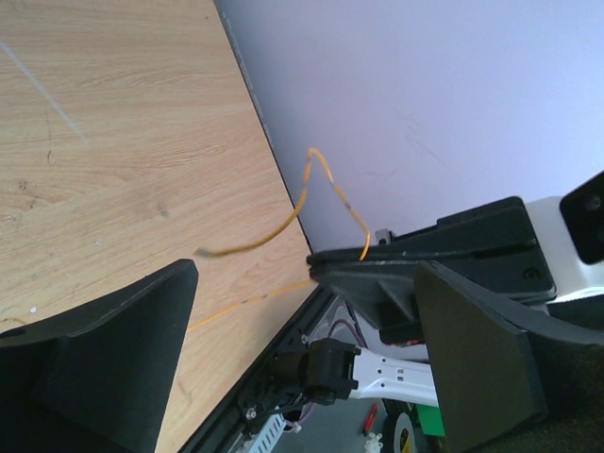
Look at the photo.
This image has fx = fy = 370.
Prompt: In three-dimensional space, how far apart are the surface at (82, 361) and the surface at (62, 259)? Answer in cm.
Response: Looks like 37.4 centimetres.

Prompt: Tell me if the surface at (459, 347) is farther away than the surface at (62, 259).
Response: No.

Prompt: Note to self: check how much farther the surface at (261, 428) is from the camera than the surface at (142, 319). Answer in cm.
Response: It's 45.8 centimetres farther away.

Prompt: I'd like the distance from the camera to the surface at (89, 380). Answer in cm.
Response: The depth is 7.7 centimetres.

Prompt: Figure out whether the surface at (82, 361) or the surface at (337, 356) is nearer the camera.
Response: The surface at (82, 361).

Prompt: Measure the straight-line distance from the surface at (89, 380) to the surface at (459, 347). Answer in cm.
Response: Roughly 9.3 centimetres.

